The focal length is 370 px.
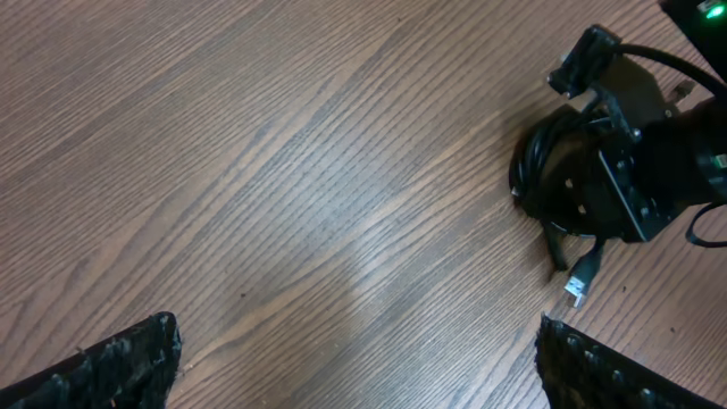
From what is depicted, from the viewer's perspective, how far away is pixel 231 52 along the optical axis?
33.3 centimetres

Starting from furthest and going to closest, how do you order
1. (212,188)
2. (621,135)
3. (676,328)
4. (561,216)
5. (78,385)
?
(676,328), (212,188), (561,216), (621,135), (78,385)

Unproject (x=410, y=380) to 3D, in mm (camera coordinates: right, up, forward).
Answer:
(39, -148, 310)

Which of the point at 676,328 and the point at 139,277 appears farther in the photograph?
the point at 676,328

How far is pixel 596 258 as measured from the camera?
31.5 centimetres

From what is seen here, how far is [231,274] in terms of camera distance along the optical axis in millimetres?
307

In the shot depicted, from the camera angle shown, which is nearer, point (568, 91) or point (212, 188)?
point (568, 91)

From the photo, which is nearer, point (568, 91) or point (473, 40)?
point (568, 91)

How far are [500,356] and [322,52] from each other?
316 millimetres

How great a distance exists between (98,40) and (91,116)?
70 mm

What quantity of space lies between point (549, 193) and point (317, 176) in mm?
193

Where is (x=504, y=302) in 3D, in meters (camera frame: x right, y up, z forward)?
(0.124, -0.087, 0.327)

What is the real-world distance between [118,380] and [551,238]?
0.340m

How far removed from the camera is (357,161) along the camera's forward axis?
0.331 meters

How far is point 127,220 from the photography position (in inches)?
12.00

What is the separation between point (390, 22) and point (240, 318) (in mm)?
302

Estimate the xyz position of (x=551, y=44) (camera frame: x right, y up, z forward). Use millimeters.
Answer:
(187, 160, 367)

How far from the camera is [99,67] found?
320 millimetres

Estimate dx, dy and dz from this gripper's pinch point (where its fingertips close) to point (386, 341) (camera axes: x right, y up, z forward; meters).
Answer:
(0.020, -0.082, 0.217)

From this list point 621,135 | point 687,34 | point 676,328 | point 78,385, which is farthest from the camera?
point 676,328

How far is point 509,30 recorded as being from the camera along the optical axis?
36.4cm

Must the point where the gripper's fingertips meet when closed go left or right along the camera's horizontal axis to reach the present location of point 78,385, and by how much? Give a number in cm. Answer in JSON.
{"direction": "left", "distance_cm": 4.8}

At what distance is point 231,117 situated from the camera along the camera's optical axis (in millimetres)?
325

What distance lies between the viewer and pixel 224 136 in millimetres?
322

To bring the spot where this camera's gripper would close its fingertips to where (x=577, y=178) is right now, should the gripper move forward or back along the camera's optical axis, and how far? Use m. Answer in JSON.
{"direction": "forward", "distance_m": 0.159}

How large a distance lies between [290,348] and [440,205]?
17.8cm

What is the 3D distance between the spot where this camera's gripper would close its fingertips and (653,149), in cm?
22.5
